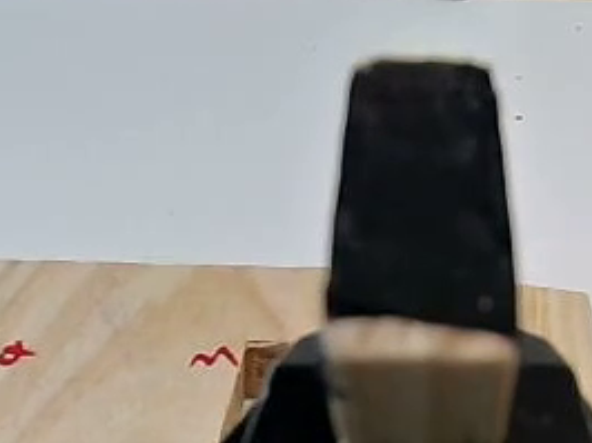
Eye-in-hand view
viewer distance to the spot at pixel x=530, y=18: 40.1 cm
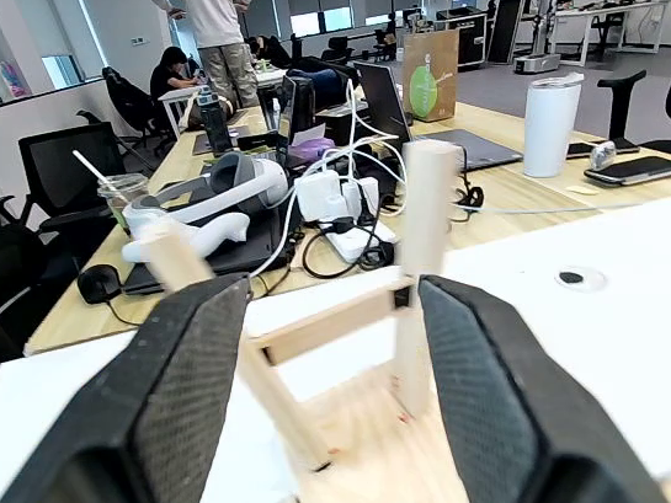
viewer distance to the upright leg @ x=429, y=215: 21.9 cm
